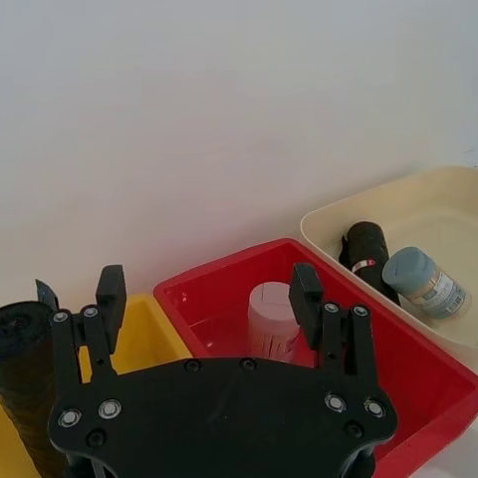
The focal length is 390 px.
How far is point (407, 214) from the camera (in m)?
0.645
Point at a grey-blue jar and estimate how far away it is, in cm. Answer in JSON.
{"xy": [422, 282], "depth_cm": 43.6}
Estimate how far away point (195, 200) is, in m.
0.446
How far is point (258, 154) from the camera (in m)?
0.462
